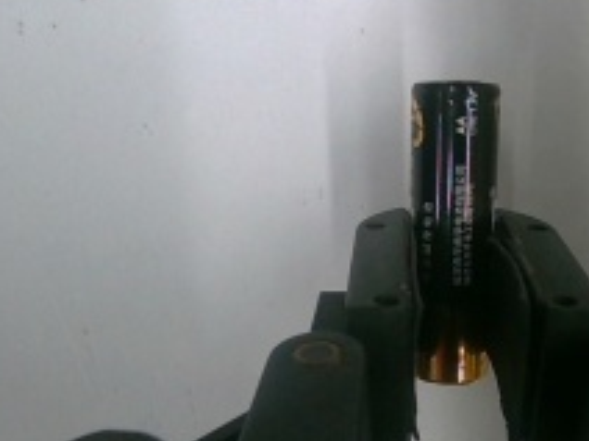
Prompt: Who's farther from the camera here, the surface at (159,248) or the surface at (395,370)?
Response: The surface at (159,248).

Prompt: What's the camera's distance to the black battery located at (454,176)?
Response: 84 millimetres.

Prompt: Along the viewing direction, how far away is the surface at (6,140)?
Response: 131 millimetres.

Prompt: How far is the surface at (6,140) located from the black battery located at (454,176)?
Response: 92 millimetres.

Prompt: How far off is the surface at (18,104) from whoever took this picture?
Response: 130 millimetres.

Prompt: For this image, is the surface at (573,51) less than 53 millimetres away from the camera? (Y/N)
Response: N.

